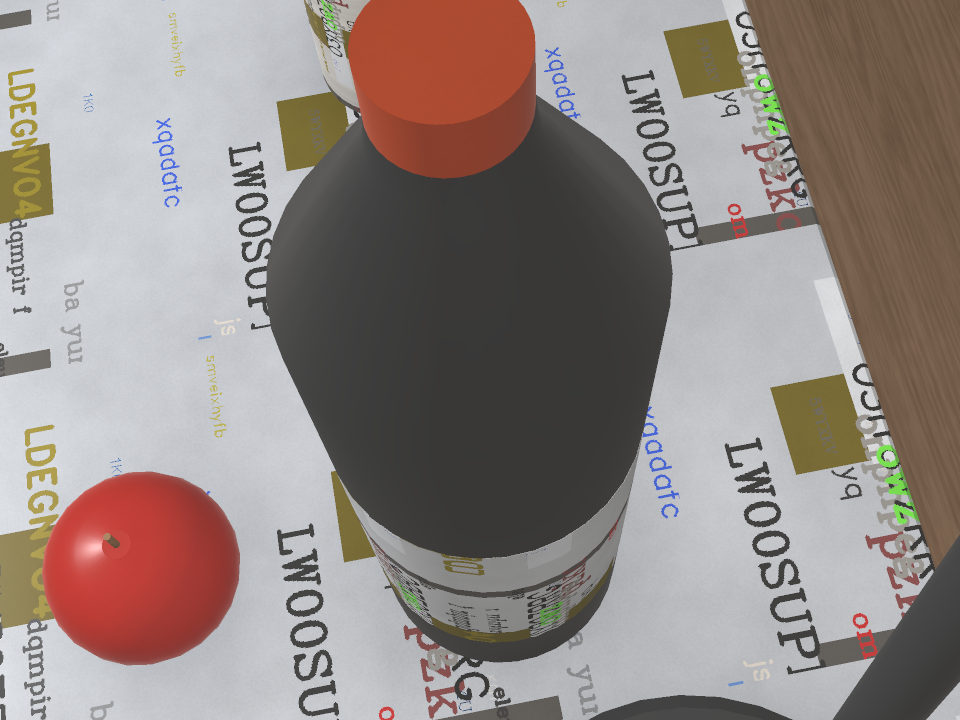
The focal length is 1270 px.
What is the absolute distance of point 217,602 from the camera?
44.6 centimetres

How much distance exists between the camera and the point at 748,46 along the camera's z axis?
0.57 meters

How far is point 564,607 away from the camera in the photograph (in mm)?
413

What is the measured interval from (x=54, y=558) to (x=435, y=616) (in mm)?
134

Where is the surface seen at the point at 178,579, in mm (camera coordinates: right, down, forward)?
(-102, 74, 432)

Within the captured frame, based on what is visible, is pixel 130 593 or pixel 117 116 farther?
pixel 117 116

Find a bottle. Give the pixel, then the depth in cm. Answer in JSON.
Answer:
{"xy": [474, 326], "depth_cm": 23.6}

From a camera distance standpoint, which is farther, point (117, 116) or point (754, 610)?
point (117, 116)

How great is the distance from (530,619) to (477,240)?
0.21 m

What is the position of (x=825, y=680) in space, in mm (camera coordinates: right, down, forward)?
(126, 117, 464)

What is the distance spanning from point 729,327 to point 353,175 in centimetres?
31.6

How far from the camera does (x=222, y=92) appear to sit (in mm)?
577

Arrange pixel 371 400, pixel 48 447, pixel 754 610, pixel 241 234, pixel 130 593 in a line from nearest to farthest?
pixel 371 400 < pixel 130 593 < pixel 754 610 < pixel 48 447 < pixel 241 234

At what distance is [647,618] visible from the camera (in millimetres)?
476

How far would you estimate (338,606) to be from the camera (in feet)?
1.58

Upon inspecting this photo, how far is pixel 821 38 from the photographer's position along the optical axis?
4.356 ft

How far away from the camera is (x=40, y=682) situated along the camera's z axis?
47.6 centimetres

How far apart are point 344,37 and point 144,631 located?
0.799 ft
